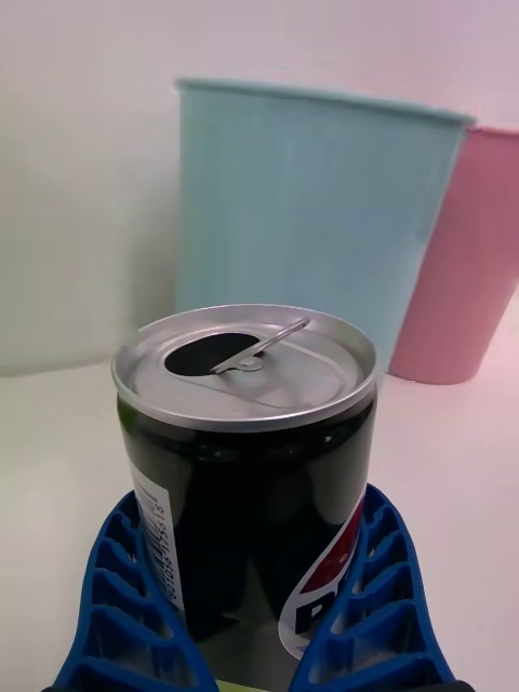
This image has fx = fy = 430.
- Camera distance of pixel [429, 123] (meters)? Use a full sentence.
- The camera sees pixel [429, 123] at a depth of 0.179 m.
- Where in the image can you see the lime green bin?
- I don't see any lime green bin in this image.
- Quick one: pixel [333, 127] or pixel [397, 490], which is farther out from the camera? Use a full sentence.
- Comparing pixel [397, 490] with pixel [333, 127], the object at greater depth is pixel [397, 490].
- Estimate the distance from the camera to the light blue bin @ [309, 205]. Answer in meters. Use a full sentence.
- Relative to the camera, the light blue bin @ [309, 205] sits at a depth of 0.192 m.
